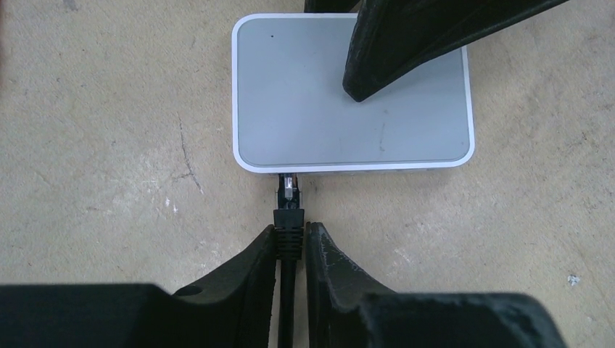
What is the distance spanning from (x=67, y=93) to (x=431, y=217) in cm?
18.8

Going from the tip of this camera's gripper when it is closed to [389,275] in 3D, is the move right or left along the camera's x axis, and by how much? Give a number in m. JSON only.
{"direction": "right", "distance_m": 0.046}

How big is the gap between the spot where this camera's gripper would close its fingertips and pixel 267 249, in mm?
41

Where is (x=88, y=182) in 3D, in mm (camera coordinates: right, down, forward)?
(-107, 3, 148)

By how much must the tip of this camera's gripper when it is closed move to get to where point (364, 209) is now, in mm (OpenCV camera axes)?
(34, -8, 7)

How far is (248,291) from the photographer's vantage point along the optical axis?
0.230 feet

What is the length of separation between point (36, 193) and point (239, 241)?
9.8cm

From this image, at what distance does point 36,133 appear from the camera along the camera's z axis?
147 mm

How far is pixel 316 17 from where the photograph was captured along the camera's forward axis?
134 mm

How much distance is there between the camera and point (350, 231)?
6.06 inches

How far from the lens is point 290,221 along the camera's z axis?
0.441ft

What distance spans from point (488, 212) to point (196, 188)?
147 mm

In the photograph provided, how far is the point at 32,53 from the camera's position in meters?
0.148

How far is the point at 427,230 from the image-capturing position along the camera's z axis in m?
0.156

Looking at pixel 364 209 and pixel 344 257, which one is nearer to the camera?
pixel 344 257

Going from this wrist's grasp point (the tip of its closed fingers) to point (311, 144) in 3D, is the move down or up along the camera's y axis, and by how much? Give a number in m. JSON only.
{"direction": "up", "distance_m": 0.037}

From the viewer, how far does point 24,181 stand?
0.146 meters

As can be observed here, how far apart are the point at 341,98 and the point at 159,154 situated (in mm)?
91

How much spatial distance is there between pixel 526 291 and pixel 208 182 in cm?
17.0

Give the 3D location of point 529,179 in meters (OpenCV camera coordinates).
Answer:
(0.113, 0.001, 0.160)

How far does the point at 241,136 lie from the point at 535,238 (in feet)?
0.511

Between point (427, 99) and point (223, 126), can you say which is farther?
point (223, 126)

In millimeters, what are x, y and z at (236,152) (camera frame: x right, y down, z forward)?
(-31, -10, 128)

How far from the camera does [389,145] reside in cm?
13.0

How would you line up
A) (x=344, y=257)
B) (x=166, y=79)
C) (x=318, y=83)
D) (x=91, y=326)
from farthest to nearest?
(x=166, y=79) → (x=318, y=83) → (x=344, y=257) → (x=91, y=326)

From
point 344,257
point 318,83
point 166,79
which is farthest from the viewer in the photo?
point 166,79
